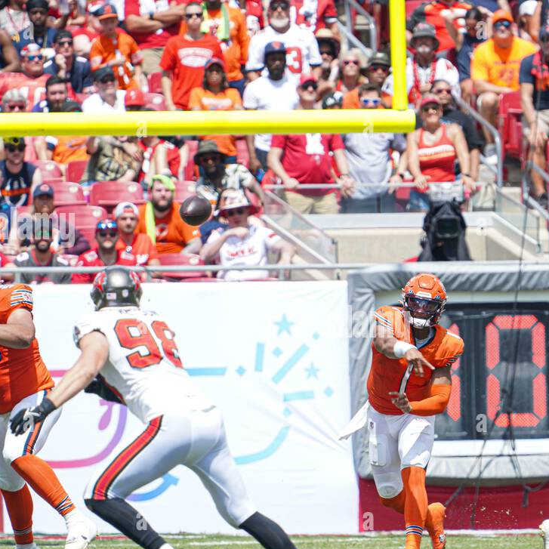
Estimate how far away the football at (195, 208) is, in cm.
1128.1
